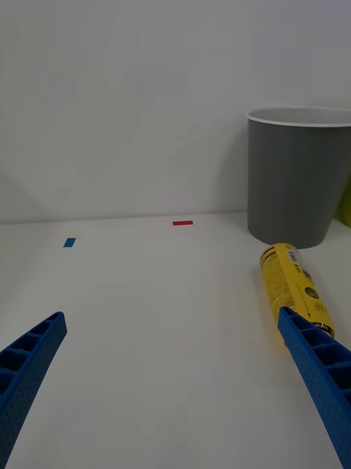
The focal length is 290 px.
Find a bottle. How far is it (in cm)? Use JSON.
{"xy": [296, 289], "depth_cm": 35.7}
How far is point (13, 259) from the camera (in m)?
0.56
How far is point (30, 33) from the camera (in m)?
0.50
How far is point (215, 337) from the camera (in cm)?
37.4
